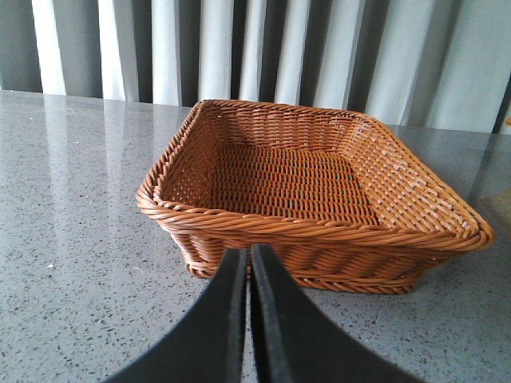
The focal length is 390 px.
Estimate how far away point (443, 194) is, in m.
0.319
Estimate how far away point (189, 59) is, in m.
0.776
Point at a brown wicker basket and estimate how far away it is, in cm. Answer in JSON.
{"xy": [239, 227], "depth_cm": 24.4}
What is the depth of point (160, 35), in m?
0.738
